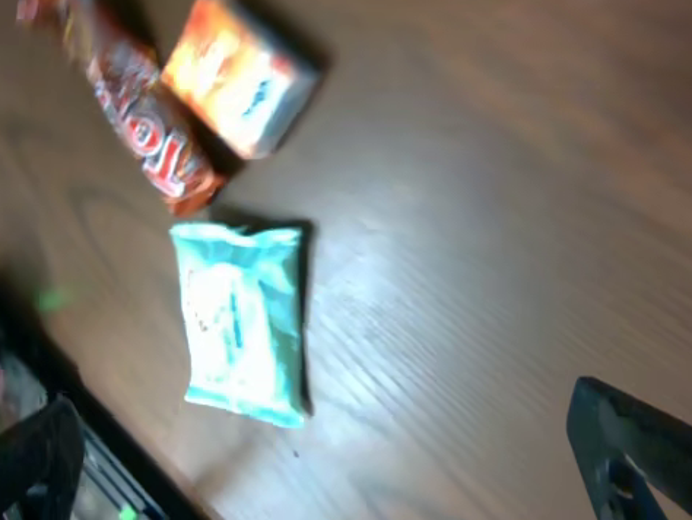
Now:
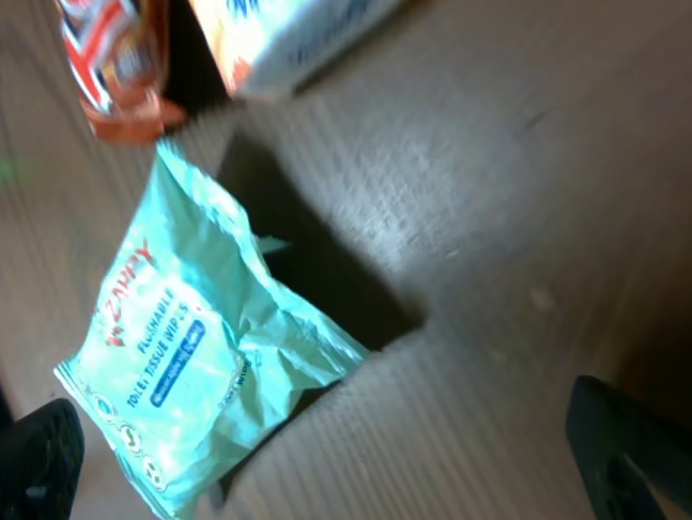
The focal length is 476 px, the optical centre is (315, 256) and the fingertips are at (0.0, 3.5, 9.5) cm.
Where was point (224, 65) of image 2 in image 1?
[244, 147]
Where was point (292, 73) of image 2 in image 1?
[271, 142]
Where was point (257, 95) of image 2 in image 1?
[259, 157]
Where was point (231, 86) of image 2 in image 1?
[250, 155]
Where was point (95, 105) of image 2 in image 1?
[173, 195]
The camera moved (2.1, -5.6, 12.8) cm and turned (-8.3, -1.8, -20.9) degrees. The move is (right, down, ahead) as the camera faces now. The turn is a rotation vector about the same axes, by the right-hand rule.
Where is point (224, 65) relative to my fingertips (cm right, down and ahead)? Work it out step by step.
Same point in image 1: (244, 147)
Lens distortion: small
With the camera's turn undone = (244, 147) rotated by (8.3, 1.8, 20.9) degrees = (314, 57)
Shift in x = 314 - 224 = 90 px
Pixels from centre = 314 - 315 = -1 px
Depth = (focal length · move right - pixels from centre · move ahead) / shift = (476 · 2.1 - (-1) · 12.8) / 90 = (999.6 - (-12.8)) / 90 = 1012.4 / 90 = 11.2 cm
Right of the camera = (x - centre x) · depth / focal length = (224 - 315) · 11.2 / 476 = -2.1 cm
Down from the camera = (y - centre y) · depth / focal length = (65 - 256) · 11.2 / 476 = -4.5 cm
Offset = (right, down, depth) - fingertips = (-2.1, -4.5, 11.2) - (0.0, 3.5, 9.5) = (-2.1, -8.0, 1.7) cm
Would the fingertips close on that exact spot? no
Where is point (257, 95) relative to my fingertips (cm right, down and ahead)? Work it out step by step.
Same point in image 1: (259, 157)
Lens distortion: small
With the camera's turn undone = (259, 157) rotated by (8.3, 1.8, 20.9) degrees = (325, 73)
Shift in x = 325 - 257 = 68 px
Pixels from centre = 325 - 315 = 10 px
Depth = (focal length · move right - pixels from centre · move ahead) / shift = (476 · 2.1 - 10 · 12.8) / 68 = (999.6 - 128) / 68 = 871.6 / 68 = 12.8 cm
Right of the camera = (x - centre x) · depth / focal length = (257 - 315) · 12.8 / 476 = -1.6 cm
Down from the camera = (y - centre y) · depth / focal length = (95 - 256) · 12.8 / 476 = -4.3 cm
Offset = (right, down, depth) - fingertips = (-1.6, -4.3, 12.8) - (0.0, 3.5, 9.5) = (-1.6, -7.8, 3.3) cm
Would the fingertips close on that exact spot? no
